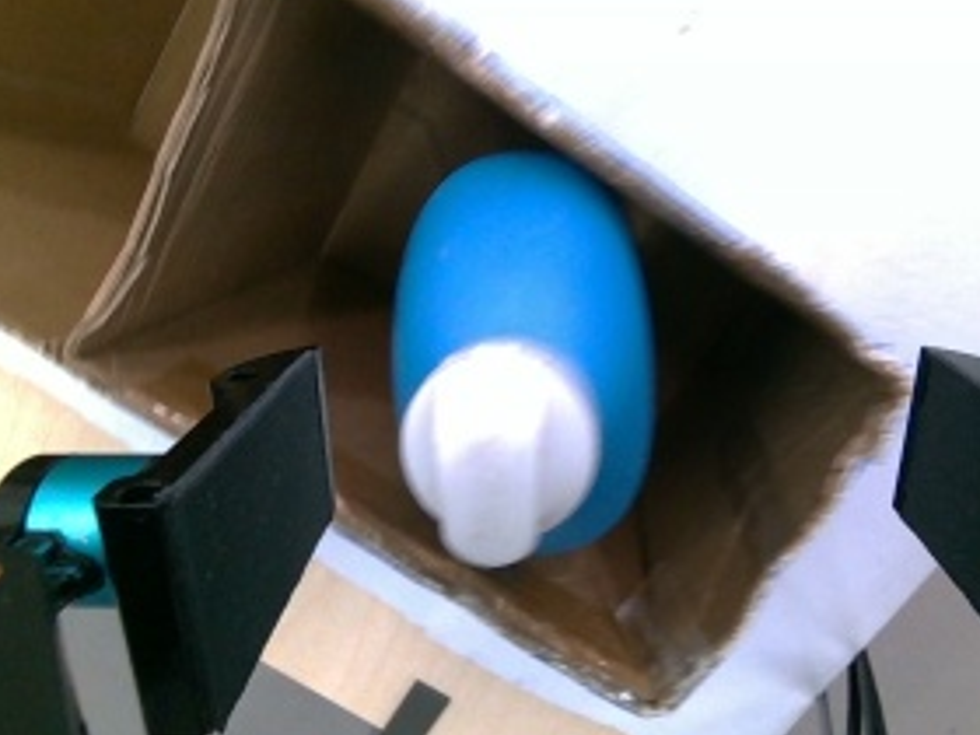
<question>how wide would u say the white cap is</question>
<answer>Approx. 0.032 metres.</answer>
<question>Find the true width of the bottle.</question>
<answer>Approx. 0.051 metres.</answer>
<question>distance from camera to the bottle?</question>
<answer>Approx. 0.139 metres.</answer>
